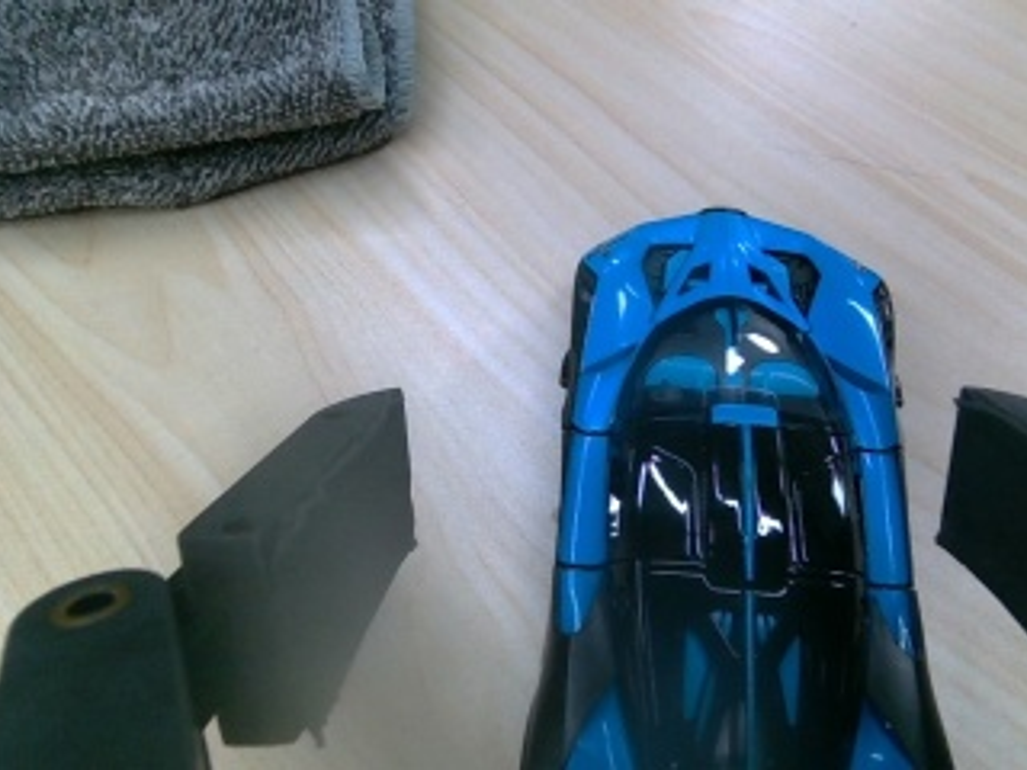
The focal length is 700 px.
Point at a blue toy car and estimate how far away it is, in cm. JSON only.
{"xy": [736, 640], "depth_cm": 8.9}
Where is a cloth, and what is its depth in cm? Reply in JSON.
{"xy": [123, 104], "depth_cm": 16.4}
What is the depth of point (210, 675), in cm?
6.6
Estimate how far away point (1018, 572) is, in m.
0.08
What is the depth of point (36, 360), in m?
0.17
